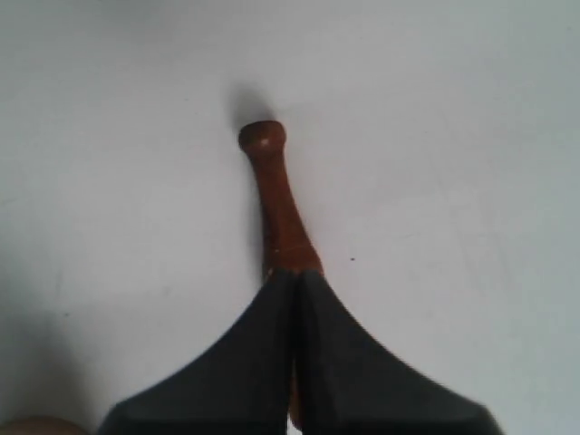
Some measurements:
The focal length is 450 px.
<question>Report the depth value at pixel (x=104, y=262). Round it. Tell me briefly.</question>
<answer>Roughly 23 cm from the viewpoint.</answer>
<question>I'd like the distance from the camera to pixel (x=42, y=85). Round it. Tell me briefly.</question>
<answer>Looks like 24 cm.</answer>
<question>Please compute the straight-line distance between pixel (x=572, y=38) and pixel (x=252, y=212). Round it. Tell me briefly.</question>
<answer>My estimate is 20 cm.</answer>
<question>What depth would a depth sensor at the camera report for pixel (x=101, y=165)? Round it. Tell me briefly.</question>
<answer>About 24 cm from the camera.</answer>
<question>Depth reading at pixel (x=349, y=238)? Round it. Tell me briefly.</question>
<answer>Looks like 24 cm.</answer>
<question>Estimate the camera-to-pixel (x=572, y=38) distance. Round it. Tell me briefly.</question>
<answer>It's roughly 25 cm from the lens.</answer>
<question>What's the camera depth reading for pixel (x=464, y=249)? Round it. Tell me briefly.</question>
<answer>Around 24 cm.</answer>
